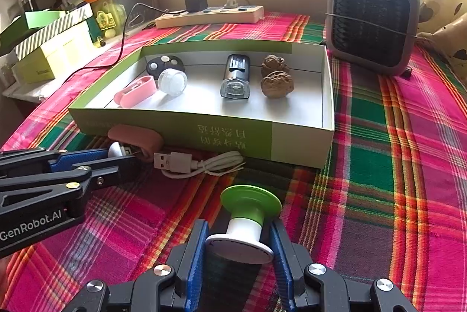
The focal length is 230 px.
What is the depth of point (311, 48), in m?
0.214
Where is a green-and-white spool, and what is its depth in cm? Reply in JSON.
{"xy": [249, 205], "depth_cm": 11.4}
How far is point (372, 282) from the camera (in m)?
0.100
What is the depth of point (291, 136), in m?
0.136
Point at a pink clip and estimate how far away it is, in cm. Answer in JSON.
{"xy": [142, 87], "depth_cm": 21.8}
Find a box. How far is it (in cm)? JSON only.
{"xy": [292, 129], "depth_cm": 13.1}
